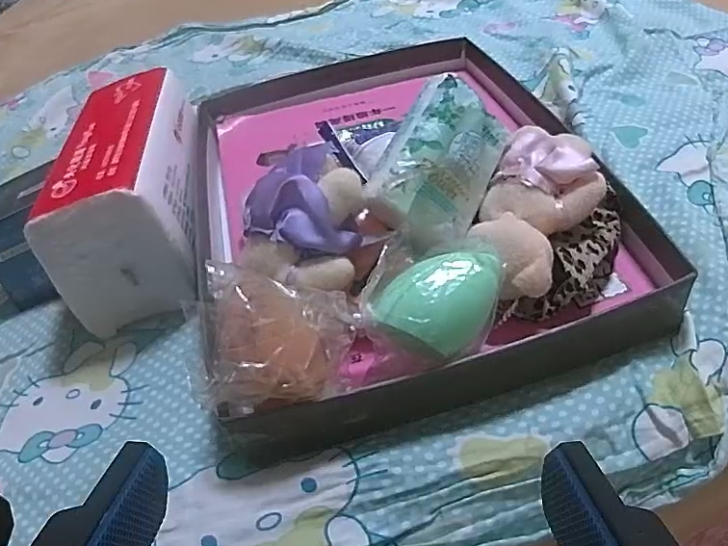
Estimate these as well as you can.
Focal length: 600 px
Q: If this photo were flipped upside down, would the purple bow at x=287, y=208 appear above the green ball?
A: no
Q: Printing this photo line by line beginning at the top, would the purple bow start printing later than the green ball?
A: no
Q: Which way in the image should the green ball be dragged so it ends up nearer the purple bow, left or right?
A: left
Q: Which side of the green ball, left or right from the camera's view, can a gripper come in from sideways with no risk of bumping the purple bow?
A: right
